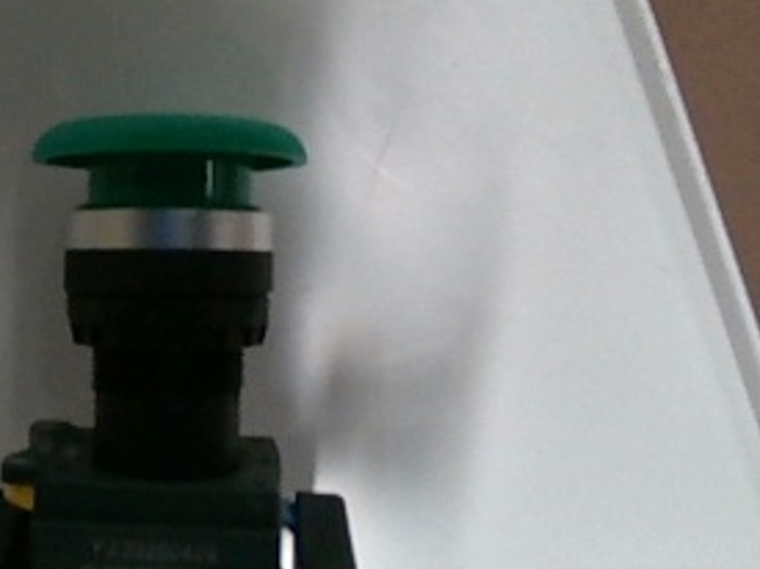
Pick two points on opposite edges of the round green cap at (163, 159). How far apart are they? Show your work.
Physical size ≈ 3.8 cm
Opposite edges: (34, 157), (299, 163)
Size in the image = sqrt((299 - 34)^2 + (163 - 157)^2) = 265 px
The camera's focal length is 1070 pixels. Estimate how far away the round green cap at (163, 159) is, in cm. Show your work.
Depth = focal length * physical size / size in the image = 1070 * 3.8 / 265 = 15.3 cm
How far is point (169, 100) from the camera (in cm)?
20.1
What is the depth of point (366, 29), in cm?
20.5
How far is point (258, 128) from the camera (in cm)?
14.9
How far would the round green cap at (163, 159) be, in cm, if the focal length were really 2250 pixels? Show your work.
Depth = focal length * physical size / size in the image = 2250 * 3.8 / 265 = 32.3 cm
